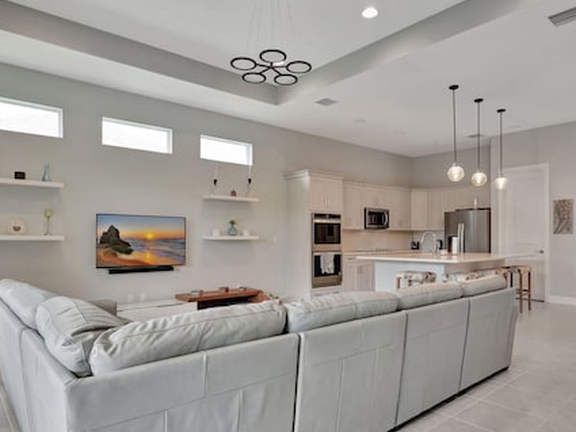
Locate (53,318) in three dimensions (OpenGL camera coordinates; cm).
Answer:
(-95, -42, -167)

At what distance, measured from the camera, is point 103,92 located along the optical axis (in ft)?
17.7

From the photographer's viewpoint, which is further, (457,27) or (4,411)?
(457,27)

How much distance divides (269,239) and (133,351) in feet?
17.8

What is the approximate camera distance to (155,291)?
559cm

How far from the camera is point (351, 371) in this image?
6.68 feet

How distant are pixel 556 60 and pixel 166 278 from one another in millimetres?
5369

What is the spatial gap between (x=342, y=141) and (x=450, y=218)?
9.18 feet

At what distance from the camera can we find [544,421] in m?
2.47

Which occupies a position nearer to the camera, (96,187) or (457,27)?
(457,27)

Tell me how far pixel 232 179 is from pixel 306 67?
2.89m

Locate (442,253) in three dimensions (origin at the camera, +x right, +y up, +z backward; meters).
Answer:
(2.22, -0.55, -5.79)

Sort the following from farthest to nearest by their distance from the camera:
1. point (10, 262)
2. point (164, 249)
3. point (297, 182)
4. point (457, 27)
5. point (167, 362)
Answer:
point (297, 182), point (164, 249), point (10, 262), point (457, 27), point (167, 362)

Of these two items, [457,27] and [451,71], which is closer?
[457,27]

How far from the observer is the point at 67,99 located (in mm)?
5102

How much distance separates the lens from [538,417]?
2.52 m

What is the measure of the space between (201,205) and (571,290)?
630 cm

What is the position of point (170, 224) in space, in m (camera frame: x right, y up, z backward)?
(-1.63, -0.13, -5.75)

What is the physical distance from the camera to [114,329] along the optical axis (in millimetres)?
1606

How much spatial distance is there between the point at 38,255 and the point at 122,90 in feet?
7.52

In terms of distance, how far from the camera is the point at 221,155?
21.5 feet

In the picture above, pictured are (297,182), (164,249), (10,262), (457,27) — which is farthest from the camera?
(297,182)

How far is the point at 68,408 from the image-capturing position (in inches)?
49.5
